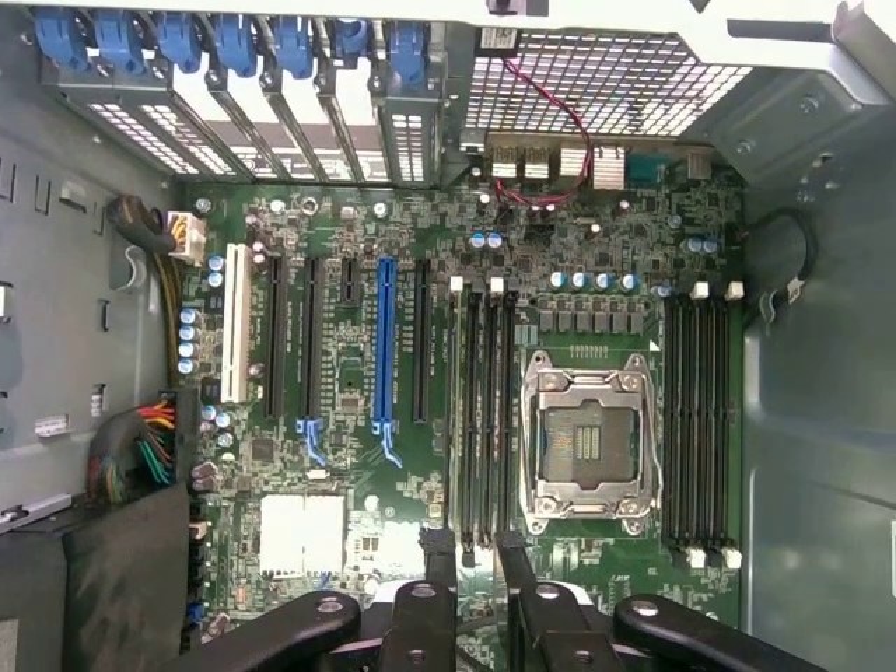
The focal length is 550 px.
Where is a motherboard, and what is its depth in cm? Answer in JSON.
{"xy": [409, 360], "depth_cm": 31.2}
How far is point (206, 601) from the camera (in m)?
0.304
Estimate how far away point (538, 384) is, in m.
0.310
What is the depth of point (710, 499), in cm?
31.3
